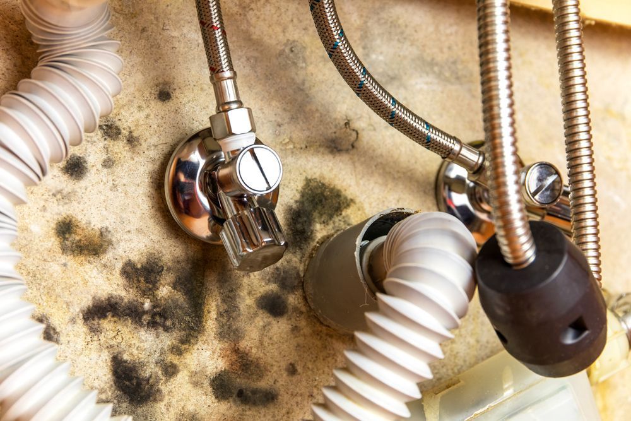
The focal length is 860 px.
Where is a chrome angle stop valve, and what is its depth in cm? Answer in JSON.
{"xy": [229, 189], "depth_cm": 39.4}
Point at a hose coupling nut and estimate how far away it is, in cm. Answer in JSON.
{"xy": [232, 122], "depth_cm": 39.2}
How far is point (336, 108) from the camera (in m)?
0.476
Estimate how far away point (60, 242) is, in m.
0.404
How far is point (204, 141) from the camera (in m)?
0.426
